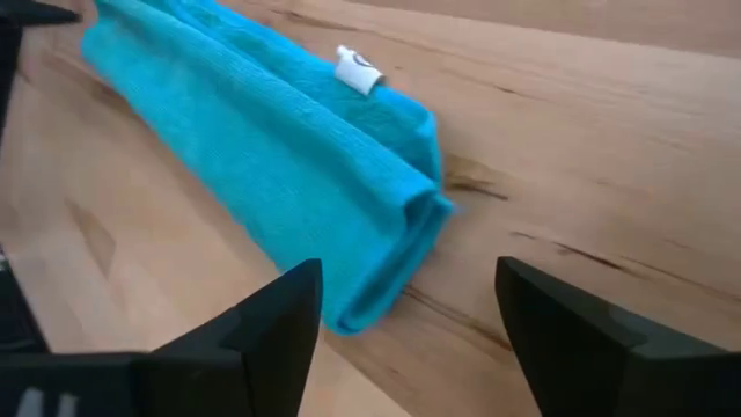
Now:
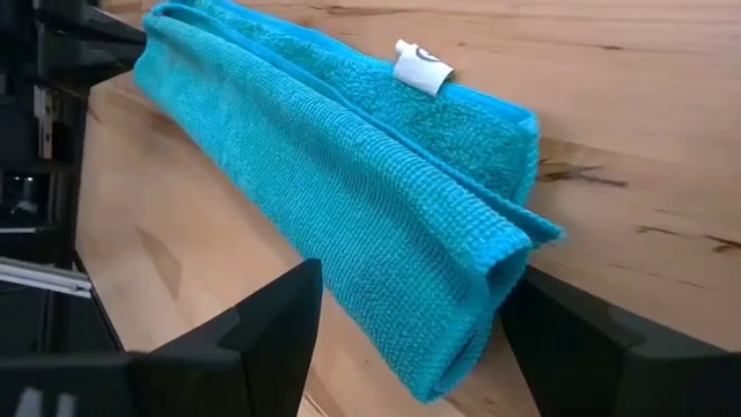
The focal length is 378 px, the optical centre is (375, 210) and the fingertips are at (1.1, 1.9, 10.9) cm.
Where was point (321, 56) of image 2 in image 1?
[273, 51]
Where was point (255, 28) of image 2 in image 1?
[212, 17]
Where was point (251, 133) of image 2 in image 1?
[201, 108]
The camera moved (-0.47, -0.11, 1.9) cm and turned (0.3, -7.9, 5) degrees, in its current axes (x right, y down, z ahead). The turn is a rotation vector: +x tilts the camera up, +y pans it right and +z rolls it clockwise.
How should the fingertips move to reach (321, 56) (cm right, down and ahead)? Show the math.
In image 1: (273, 51)
Lens distortion: small
Corrected for the turn = (273, 51) rotated by (-0.3, 7.9, -5) degrees = (315, 65)
Parallax in y = 65 - 56 = 9 px, too small to triangulate
Depth ~ 15.2 cm
Right of the camera = (x - centre x) * depth / focal length = (321 - 375) * 15.2 / 378 = -2.2 cm
Down from the camera = (y - centre y) * depth / focal length = (56 - 210) * 15.2 / 378 = -6.2 cm
From the fingertips = (right, down, depth) - fingertips = (-2.2, -6.2, 15.2) - (1.1, 1.9, 10.9) = (-3.3, -8.1, 4.3) cm
Would closing now pinch that exact spot? no
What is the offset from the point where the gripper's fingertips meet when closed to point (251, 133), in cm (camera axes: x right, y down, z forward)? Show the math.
In image 1: (201, 108)
Lens distortion: small
Corrected for the turn = (201, 108) rotated by (-0.3, 7.9, -5) degrees = (253, 128)
Parallax in y = 128 - 133 = -5 px, too small to triangulate
Depth ~ 16.5 cm
Right of the camera = (x - centre x) * depth / focal length = (251 - 375) * 16.5 / 378 = -5.4 cm
Down from the camera = (y - centre y) * depth / focal length = (133 - 210) * 16.5 / 378 = -3.4 cm
From the fingertips = (right, down, depth) - fingertips = (-5.4, -3.4, 16.5) - (1.1, 1.9, 10.9) = (-6.5, -5.3, 5.6) cm
Would closing now pinch that exact spot? no
